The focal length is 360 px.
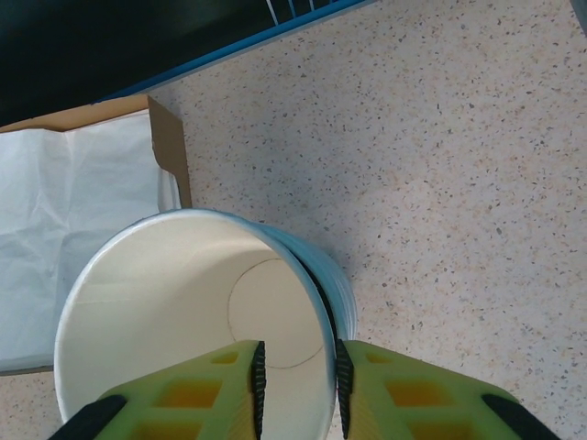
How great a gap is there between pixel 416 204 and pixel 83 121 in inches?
11.68

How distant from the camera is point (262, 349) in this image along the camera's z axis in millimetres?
87

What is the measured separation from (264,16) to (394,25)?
4.74 inches

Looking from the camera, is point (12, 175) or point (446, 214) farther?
point (12, 175)

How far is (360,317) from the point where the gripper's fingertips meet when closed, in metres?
0.212

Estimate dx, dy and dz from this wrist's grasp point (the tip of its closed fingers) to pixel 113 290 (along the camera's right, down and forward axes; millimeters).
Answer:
(-62, -13, 26)

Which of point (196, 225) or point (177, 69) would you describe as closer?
point (196, 225)

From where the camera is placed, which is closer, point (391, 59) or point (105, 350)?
point (105, 350)

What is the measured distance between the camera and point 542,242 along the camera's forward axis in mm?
274

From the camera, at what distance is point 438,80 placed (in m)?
0.302

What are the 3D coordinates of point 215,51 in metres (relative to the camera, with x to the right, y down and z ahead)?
(-0.079, -0.170, 0.352)

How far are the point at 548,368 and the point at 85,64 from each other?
46.7 centimetres

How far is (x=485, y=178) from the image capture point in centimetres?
28.7

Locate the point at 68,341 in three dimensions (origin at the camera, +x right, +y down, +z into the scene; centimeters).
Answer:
(-6.8, 3.6, 10.7)

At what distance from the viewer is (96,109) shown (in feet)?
0.997

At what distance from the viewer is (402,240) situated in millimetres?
295

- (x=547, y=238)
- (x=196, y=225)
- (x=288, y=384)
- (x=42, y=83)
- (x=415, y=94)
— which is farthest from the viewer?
(x=42, y=83)

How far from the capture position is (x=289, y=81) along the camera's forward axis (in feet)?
1.077

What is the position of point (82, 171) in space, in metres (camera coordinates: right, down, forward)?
(-0.185, -0.045, 0.310)

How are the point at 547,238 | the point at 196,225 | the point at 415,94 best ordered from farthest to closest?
the point at 415,94 > the point at 547,238 > the point at 196,225

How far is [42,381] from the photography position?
34.5cm

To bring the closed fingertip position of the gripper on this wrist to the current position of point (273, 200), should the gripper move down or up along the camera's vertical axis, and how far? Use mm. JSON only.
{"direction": "up", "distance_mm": 55}

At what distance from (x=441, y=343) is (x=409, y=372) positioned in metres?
0.238

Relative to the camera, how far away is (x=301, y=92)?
325 mm

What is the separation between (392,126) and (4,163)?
0.341 m

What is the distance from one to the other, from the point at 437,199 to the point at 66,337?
0.879 feet

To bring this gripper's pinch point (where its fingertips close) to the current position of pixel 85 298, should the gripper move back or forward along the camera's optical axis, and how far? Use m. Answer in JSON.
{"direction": "forward", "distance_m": 0.018}
